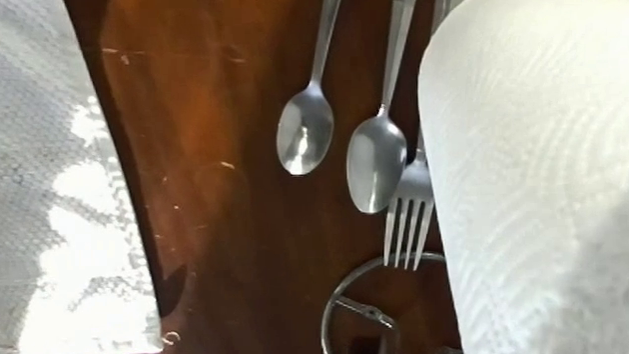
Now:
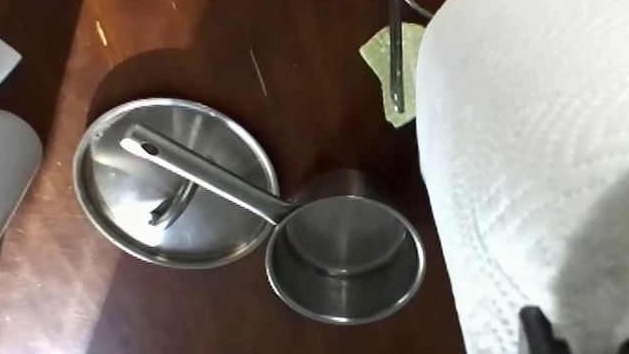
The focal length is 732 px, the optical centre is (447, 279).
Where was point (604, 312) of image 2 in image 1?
moved
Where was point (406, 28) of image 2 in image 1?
out of view
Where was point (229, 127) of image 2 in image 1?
out of view
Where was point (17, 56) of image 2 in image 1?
out of view
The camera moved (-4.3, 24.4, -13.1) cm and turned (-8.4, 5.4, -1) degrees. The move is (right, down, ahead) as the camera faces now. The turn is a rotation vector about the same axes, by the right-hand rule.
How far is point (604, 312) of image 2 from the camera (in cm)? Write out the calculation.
In image 1: it moved, so can't triangulate
Depth ~ 14.8 cm
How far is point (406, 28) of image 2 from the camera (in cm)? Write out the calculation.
In image 1: out of view, so can't triangulate
Depth ~ 63.3 cm
